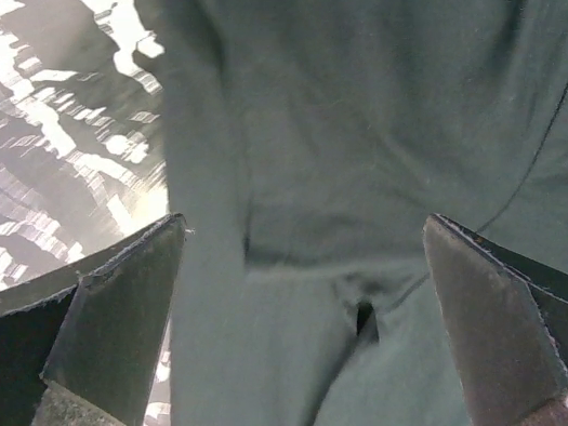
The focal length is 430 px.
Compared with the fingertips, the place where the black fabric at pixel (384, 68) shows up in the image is higher.
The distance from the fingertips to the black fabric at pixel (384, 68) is 9 cm.
